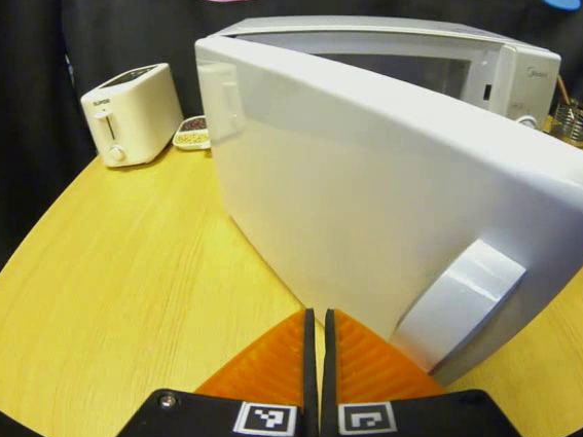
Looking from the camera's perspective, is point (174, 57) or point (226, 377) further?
point (174, 57)

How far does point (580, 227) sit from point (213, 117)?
303 millimetres

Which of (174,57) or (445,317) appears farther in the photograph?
(174,57)

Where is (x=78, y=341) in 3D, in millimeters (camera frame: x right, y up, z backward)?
(-213, -147, -257)

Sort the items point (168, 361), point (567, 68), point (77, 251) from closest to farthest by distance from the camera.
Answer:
1. point (168, 361)
2. point (77, 251)
3. point (567, 68)

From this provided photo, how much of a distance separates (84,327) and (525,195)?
14.50 inches

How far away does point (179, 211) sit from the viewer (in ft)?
1.417

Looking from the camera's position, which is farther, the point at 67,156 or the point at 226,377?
the point at 67,156

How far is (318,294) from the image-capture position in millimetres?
248

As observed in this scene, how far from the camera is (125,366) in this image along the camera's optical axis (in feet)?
0.797

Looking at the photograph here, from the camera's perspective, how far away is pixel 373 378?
0.096 m

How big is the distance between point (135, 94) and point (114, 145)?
0.347 feet

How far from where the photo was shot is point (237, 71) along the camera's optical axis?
210 mm

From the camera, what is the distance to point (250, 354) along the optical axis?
4.40 inches

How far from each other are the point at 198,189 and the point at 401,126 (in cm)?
40.5

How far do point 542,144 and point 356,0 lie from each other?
63.5 centimetres

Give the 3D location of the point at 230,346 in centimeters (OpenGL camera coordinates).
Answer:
(-5.5, -12.9, -26.8)

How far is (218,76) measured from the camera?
0.246 meters

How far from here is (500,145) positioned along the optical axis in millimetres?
86

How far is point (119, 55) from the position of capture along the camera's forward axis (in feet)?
1.973

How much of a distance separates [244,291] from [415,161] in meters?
0.251

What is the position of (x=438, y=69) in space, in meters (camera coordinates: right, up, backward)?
(0.191, 0.217, -0.356)

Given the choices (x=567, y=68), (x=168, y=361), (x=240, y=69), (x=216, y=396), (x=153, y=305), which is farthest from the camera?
(x=567, y=68)
